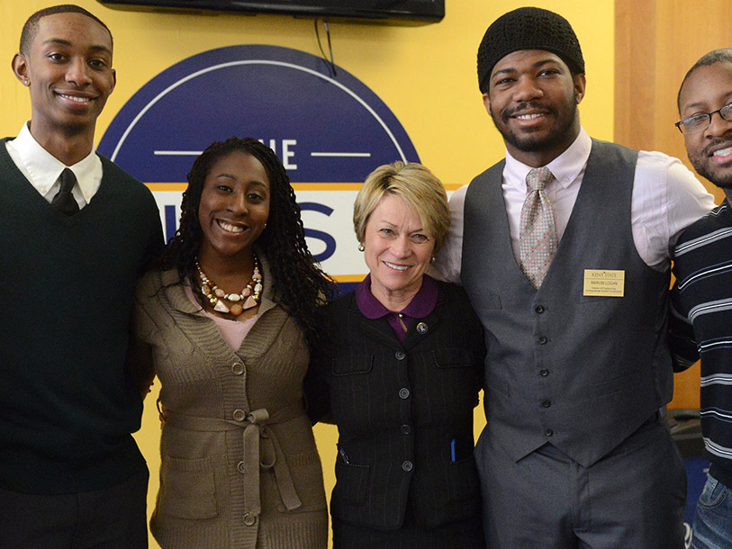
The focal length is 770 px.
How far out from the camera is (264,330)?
1.92 metres

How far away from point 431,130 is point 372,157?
31 centimetres

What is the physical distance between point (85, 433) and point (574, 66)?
1.46 meters

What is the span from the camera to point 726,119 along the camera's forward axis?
1.63 metres

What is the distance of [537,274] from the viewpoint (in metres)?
1.85

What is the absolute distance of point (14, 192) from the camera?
68.2 inches

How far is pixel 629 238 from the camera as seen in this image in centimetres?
181

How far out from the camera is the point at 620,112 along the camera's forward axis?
3.75 meters

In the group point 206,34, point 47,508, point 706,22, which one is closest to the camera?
point 47,508

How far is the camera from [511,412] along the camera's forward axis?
1861 mm

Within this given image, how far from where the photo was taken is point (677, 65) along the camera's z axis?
3751 millimetres

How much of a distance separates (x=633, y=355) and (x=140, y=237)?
123 cm

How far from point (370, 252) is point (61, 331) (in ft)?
2.44

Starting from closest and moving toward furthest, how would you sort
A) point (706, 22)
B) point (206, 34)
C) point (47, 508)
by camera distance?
point (47, 508) < point (206, 34) < point (706, 22)

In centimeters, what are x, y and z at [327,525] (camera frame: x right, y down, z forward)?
(-10, 63, 193)

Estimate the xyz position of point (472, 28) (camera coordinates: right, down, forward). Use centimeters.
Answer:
(48, -111, 351)

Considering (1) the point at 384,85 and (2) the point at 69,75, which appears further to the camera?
(1) the point at 384,85

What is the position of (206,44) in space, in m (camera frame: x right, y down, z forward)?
(-0.66, -0.95, 3.17)

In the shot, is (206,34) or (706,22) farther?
(706,22)

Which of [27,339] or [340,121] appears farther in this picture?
[340,121]

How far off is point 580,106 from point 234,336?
8.01ft

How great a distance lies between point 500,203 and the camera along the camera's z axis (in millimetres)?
1933

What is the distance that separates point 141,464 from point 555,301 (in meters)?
1.09
